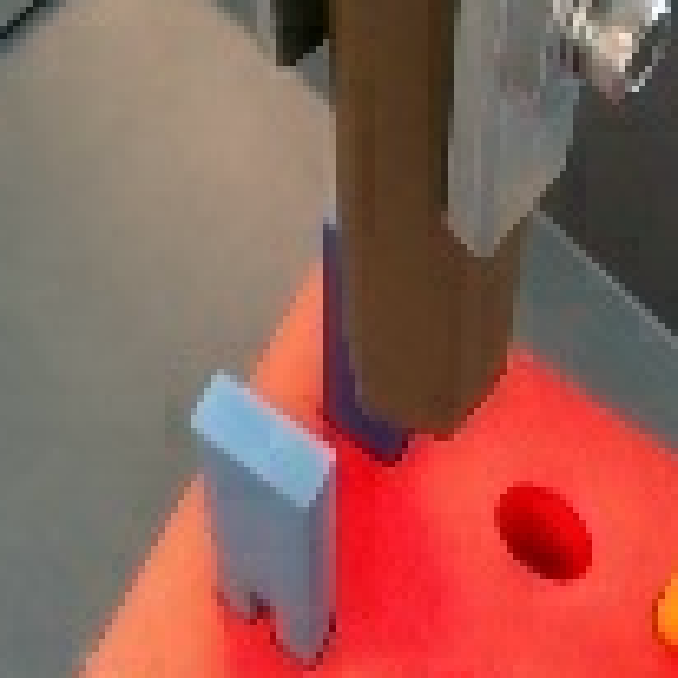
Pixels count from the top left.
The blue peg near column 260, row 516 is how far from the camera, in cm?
About 31 centimetres.
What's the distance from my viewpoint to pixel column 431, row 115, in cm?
14 centimetres, roughly.
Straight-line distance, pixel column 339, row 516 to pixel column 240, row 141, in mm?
Estimated: 189 millimetres.
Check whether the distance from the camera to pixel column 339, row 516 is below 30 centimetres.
No.
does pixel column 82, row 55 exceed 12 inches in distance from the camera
Yes.
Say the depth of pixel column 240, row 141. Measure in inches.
I'd say 21 inches.
